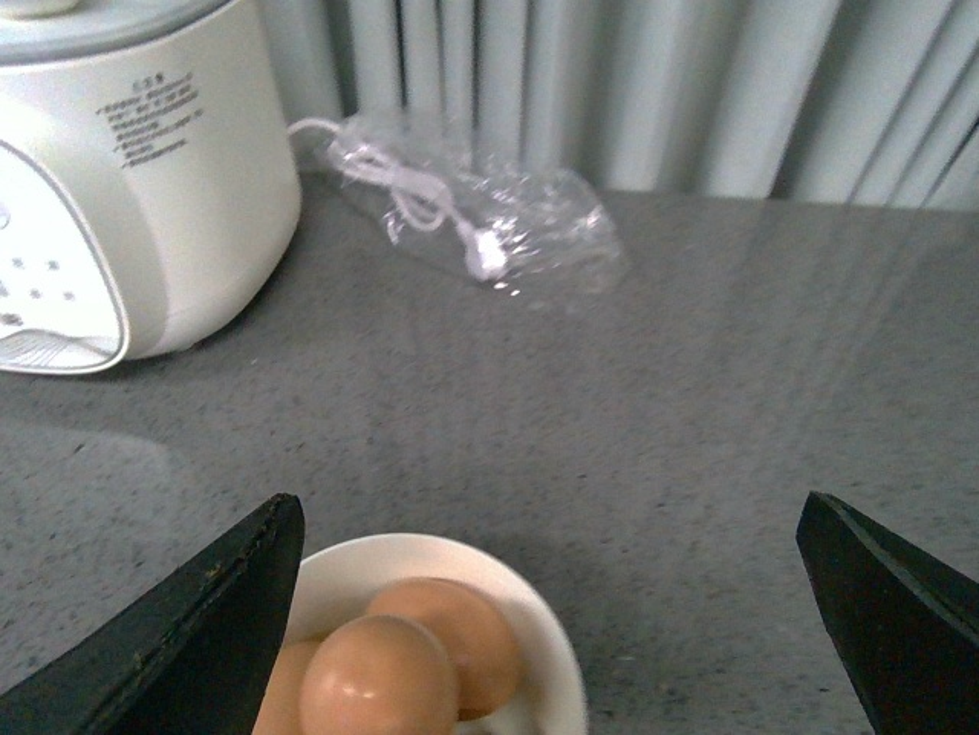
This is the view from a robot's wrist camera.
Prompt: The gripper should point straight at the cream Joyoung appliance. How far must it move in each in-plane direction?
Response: left 0.163 m and up 0.008 m

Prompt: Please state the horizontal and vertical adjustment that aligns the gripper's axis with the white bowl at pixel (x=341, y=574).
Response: left 0.061 m and down 0.099 m

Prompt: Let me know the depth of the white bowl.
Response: 0.215 m

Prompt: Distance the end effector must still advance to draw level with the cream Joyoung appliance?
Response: 0.204 m

